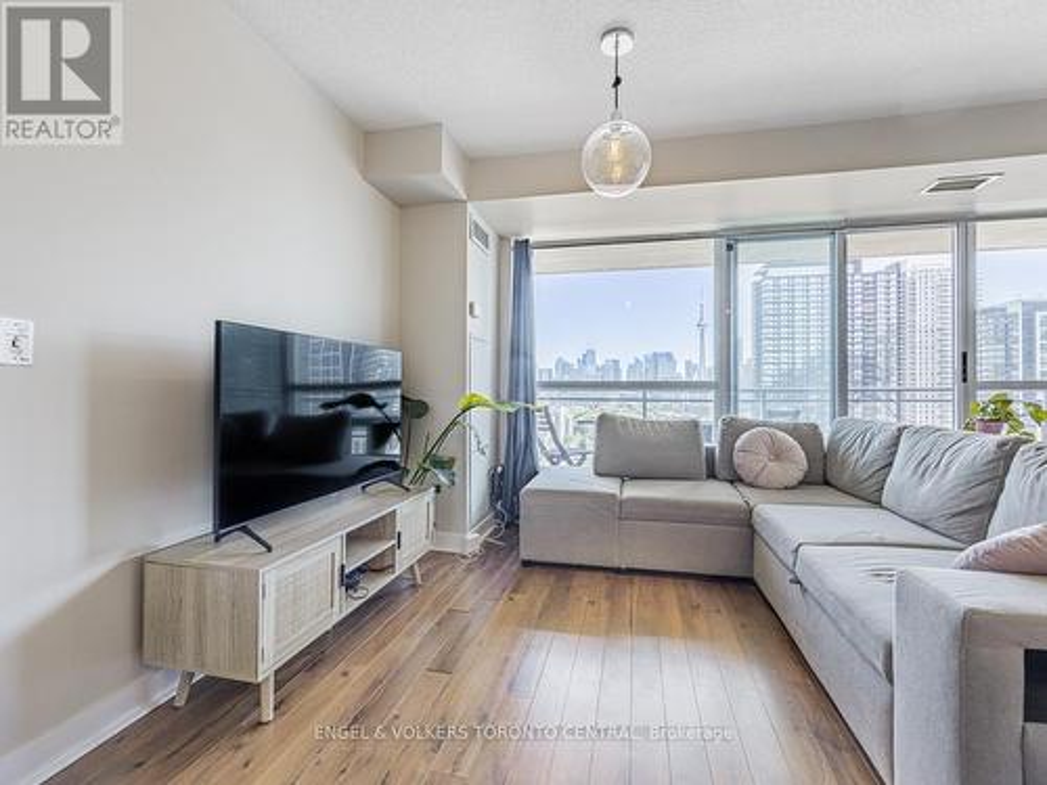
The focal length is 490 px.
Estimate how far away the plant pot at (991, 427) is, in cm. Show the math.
Endpoints: (974, 424), (1007, 428)
Real size ~ 19.9 cm
Size in the image = sqrt((1007 - 974)**2 + (428 - 424)**2) = 33 px
Distance from the camera = focal length * real size / size in the image = 490 * 19.9 / 33 = 295.5 cm
